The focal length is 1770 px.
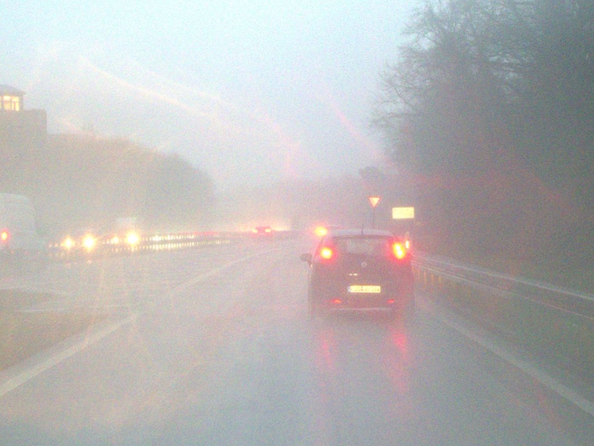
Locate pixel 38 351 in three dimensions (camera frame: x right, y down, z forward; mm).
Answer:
(-3104, 1540, 21296)

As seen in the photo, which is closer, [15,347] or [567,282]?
[567,282]

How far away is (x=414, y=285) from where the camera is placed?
2706cm

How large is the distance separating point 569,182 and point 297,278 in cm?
1226

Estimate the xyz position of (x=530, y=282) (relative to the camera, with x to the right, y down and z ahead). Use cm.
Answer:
(200, 50, 1508)

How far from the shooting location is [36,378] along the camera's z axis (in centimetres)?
1726

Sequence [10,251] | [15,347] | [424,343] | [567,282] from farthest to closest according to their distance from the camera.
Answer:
[10,251] → [424,343] → [15,347] → [567,282]

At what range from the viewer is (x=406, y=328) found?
88.3 ft

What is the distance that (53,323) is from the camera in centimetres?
2698

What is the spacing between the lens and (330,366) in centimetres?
2709

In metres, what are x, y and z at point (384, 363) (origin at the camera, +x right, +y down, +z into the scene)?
(1.33, 2.13, 26.87)

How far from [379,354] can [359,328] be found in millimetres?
513

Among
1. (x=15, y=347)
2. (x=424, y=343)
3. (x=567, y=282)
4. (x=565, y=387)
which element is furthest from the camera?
(x=424, y=343)

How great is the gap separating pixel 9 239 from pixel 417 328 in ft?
108

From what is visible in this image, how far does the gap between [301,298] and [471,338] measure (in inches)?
105

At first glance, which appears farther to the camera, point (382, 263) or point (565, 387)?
point (382, 263)

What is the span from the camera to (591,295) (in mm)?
14945

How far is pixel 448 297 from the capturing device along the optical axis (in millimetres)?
27031

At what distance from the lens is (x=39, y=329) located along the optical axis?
24832mm

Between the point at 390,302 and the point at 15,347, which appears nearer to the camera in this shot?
the point at 15,347

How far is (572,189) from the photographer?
15.1 metres

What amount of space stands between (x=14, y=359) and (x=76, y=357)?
2.53 ft

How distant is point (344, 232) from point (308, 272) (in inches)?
33.0
